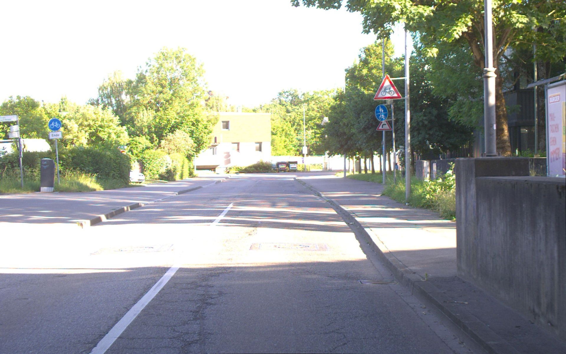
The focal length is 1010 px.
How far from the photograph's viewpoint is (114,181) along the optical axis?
53.6m

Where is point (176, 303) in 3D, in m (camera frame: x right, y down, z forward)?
(-1.14, 1.41, 11.02)

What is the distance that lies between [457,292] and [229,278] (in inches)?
142

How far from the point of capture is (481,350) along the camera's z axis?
320 inches

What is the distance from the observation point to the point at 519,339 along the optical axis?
8.08 m

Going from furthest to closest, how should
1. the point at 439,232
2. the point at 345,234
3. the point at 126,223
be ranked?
the point at 126,223, the point at 345,234, the point at 439,232

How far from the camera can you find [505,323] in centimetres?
889

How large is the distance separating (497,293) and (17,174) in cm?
4161

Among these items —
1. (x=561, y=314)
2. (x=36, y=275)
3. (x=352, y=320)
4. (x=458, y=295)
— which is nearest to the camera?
(x=561, y=314)

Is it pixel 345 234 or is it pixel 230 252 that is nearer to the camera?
pixel 230 252

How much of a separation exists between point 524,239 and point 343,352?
1.99 meters

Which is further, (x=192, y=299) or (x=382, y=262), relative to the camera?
(x=382, y=262)

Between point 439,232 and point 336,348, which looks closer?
point 336,348

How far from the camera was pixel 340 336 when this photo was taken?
915 cm

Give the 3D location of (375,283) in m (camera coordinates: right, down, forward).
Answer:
(1.27, 1.46, 13.53)

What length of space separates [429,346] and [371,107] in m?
46.7

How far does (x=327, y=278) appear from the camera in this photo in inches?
536

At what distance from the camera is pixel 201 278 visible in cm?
1336

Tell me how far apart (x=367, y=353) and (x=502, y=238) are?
2.32 metres

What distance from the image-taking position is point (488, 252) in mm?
10643

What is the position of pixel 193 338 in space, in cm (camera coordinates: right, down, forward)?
(-78, 145, 893)

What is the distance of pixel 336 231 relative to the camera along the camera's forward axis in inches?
855

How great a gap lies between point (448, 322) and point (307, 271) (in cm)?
471
